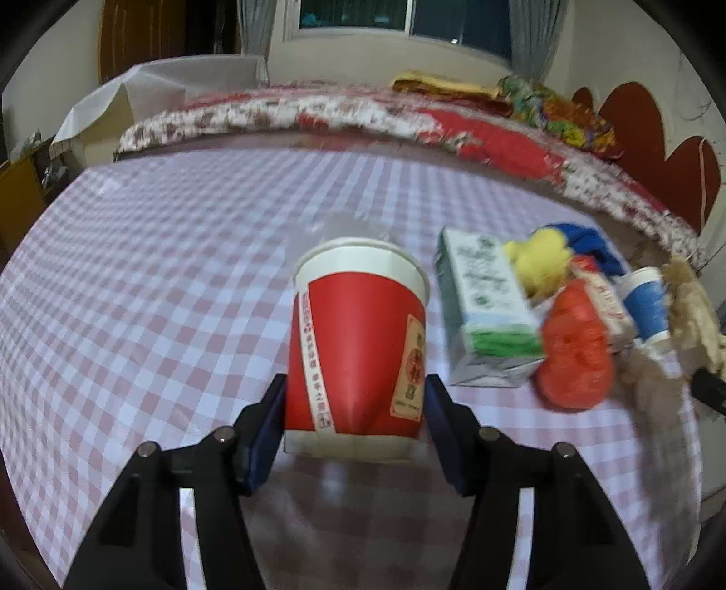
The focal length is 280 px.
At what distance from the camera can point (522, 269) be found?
190mm

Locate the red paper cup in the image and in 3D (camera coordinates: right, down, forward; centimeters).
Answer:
(359,336), at (0.1, 1.0, 9.7)

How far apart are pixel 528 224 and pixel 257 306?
14.43 inches

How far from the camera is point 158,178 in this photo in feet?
1.227

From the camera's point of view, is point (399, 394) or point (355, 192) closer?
point (399, 394)

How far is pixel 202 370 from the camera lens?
0.159m

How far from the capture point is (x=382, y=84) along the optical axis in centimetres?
146.3

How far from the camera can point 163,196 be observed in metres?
0.323

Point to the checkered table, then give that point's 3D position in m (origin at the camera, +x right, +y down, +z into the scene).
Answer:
(136, 282), at (-0.211, -0.026, 0.206)

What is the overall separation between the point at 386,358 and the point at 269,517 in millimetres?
103

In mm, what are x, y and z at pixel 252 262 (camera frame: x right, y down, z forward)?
(-90, -41, 229)

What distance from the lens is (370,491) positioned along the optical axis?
12.1cm

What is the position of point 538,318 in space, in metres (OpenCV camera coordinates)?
(0.164, 0.009, 0.209)

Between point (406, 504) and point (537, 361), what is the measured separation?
11.2cm

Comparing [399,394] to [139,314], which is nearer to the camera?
[399,394]

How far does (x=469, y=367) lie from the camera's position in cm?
14.9

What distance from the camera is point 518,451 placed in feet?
0.207

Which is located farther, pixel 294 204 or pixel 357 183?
pixel 357 183

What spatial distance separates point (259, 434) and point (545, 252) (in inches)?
8.87
